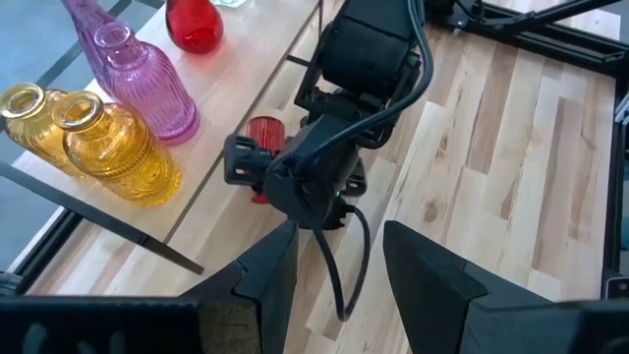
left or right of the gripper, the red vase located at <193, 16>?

Left.

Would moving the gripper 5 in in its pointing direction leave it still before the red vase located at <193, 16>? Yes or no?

Yes.

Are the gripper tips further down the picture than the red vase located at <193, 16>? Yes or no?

Yes.

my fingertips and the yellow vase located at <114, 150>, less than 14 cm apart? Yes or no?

No.

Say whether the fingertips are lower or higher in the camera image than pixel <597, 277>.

Higher.

